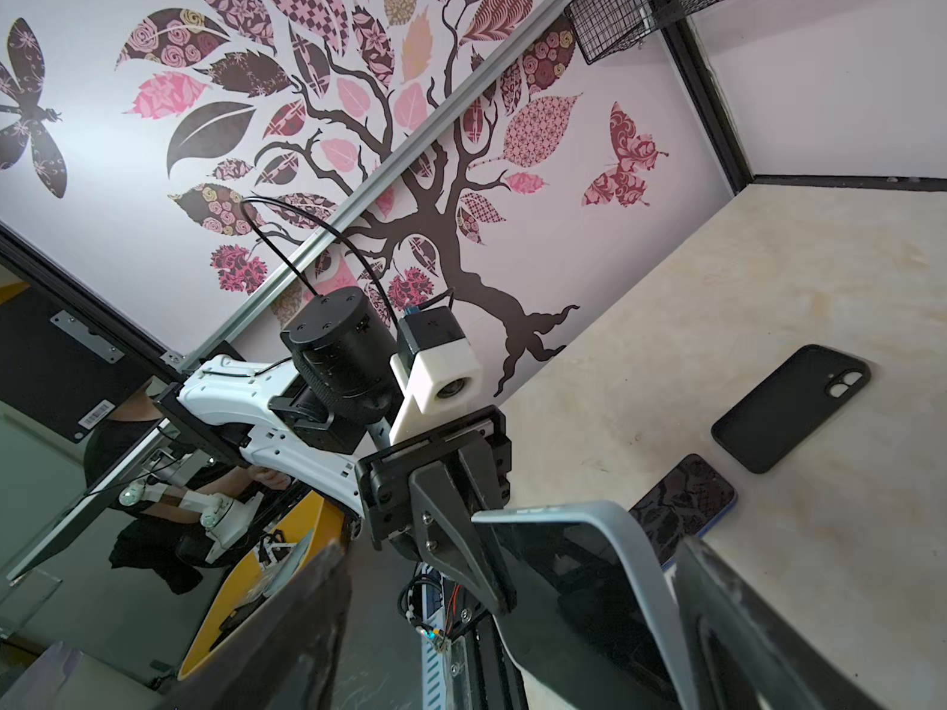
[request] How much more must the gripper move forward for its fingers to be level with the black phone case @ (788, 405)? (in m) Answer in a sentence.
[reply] The remaining forward travel before the fingers are even with the black phone case @ (788, 405) is 0.283 m.
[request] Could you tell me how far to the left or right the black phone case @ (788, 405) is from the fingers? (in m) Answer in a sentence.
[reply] The TCP must translate sideways to align with the black phone case @ (788, 405), by 0.300 m right.
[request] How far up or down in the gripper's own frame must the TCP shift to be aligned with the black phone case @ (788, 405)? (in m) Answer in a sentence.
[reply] The gripper's vertical error to the black phone case @ (788, 405), expressed in its own frame, is 0.171 m down.
